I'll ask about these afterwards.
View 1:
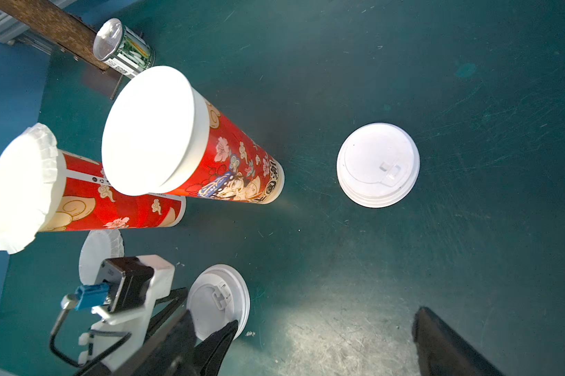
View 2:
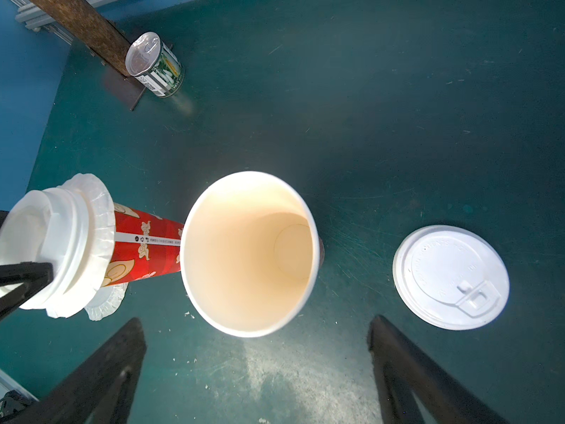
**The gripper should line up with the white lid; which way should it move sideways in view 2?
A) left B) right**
B

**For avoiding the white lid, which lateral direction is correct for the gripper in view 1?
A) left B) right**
A

